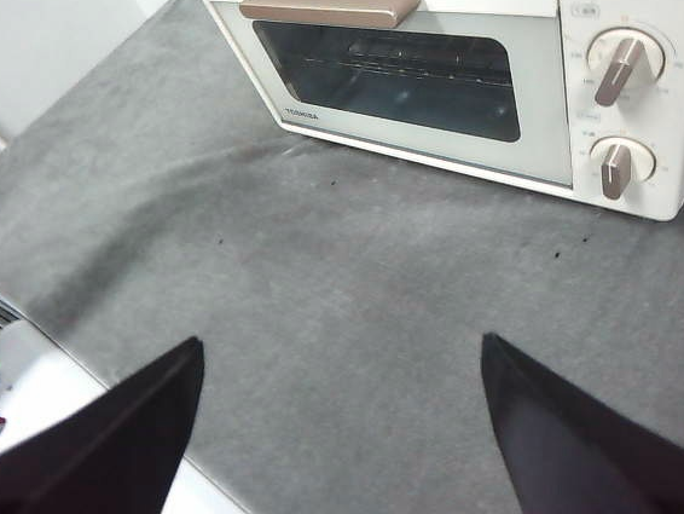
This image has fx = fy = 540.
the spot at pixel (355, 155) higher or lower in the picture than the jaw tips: higher
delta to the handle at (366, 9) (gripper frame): 1.6 centimetres right, 7.3 centimetres up, 24.3 centimetres forward
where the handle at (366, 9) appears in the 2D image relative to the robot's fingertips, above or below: above
